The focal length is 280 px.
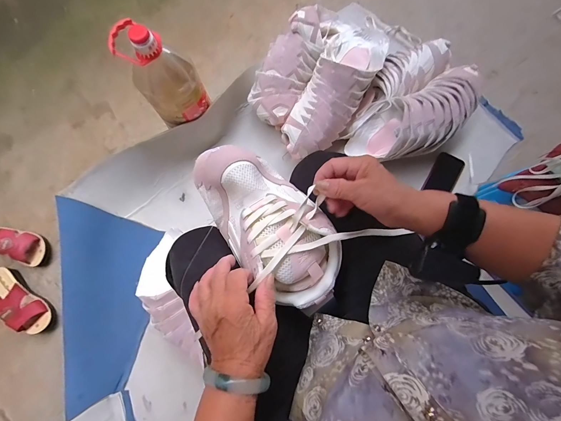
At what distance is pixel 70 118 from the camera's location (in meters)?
0.995

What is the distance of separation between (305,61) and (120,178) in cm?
64.5

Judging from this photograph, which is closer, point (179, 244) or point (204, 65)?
point (179, 244)

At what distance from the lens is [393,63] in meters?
0.830

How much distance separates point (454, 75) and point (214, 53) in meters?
0.829

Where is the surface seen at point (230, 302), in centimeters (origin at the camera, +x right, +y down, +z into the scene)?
(-4.9, 9.3, 27.8)

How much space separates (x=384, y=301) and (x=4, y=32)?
164.2 centimetres

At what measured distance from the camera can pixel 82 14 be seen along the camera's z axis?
1.141 meters

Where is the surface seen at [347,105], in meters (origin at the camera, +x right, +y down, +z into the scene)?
(0.192, -0.294, 0.790)

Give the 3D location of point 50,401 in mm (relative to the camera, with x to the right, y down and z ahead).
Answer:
(-604, 505, 752)

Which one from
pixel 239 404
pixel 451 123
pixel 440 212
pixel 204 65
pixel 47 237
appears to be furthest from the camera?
pixel 204 65

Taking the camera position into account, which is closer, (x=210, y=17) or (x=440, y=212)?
(x=440, y=212)

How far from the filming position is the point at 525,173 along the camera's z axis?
56.5cm

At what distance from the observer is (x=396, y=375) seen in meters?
0.207

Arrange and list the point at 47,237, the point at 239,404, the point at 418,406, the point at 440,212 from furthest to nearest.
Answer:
1. the point at 47,237
2. the point at 440,212
3. the point at 239,404
4. the point at 418,406

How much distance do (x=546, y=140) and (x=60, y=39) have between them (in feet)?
5.701

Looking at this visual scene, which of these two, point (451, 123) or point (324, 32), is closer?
point (451, 123)

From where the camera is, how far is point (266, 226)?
0.339 m

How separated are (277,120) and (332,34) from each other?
1.088ft

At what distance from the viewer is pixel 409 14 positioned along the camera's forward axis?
1.090 m

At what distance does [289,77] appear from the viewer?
84.3 cm

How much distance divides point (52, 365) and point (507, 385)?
3.342 feet

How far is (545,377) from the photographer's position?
168mm
